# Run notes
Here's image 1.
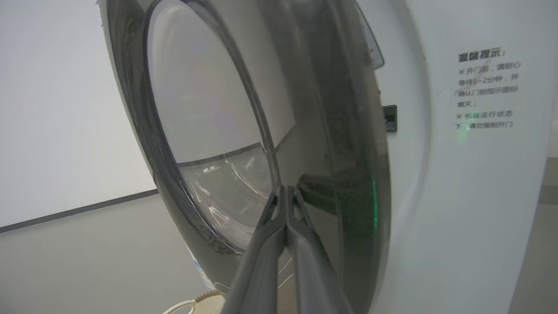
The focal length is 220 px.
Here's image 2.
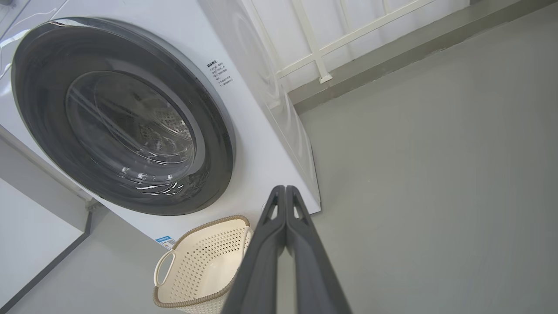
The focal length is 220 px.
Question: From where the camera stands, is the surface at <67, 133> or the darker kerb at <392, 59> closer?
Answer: The surface at <67, 133>

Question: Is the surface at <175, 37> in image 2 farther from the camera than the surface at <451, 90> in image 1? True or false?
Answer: True

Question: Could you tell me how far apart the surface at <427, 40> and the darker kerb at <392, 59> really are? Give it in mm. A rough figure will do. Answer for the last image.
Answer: Approx. 162 millimeters

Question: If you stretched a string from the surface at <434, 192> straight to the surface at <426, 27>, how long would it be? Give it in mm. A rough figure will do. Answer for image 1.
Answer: Approx. 102 millimeters

